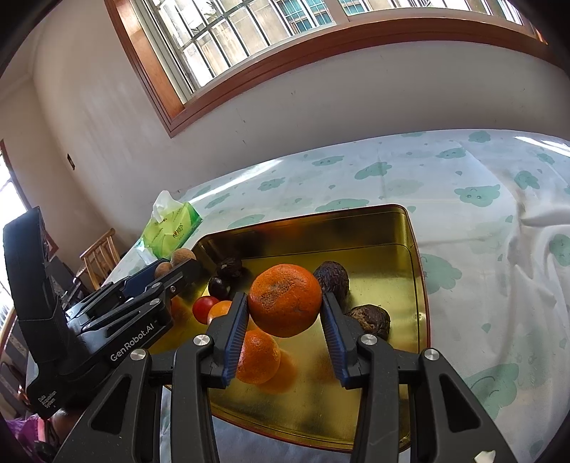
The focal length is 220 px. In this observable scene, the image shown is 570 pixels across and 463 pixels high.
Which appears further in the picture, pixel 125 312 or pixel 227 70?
pixel 227 70

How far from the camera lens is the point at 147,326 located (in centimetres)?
9.6

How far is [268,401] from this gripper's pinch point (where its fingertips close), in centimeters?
8.6

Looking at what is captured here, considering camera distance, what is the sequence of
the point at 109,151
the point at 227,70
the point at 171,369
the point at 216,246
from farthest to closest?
the point at 109,151 > the point at 227,70 > the point at 216,246 > the point at 171,369

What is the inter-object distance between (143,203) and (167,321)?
4.819 feet

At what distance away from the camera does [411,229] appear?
140 mm

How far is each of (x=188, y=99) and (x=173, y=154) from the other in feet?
0.859

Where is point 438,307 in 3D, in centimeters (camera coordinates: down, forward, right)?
(5.0, 13.2, 11.8)

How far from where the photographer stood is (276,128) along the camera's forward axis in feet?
1.981

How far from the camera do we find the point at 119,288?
0.507 ft

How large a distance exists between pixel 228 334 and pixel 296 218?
145 mm

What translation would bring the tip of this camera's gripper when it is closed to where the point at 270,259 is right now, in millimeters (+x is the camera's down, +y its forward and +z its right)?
(-16, 127, -17)

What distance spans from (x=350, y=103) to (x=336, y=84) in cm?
6.4

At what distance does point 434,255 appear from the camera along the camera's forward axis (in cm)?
16.7

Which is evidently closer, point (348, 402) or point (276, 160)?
point (348, 402)

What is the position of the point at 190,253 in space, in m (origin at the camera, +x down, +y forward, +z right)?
(0.010, 0.183, -0.083)

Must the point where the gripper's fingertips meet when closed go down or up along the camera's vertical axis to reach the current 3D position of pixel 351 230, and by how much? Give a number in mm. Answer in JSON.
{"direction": "up", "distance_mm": 48}

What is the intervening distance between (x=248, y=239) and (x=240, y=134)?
559mm

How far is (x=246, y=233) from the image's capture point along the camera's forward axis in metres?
0.242

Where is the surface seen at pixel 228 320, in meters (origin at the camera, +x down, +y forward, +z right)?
(0.035, 0.091, -0.025)

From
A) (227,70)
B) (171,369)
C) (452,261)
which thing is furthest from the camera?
(227,70)

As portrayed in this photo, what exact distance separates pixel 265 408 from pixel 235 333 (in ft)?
0.324

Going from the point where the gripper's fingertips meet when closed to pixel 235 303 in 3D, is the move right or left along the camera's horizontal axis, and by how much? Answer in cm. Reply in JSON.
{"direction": "left", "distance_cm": 2.5}

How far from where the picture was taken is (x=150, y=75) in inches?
22.40

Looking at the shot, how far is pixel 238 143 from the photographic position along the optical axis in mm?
691

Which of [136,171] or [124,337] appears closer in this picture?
[124,337]

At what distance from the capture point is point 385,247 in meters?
0.196
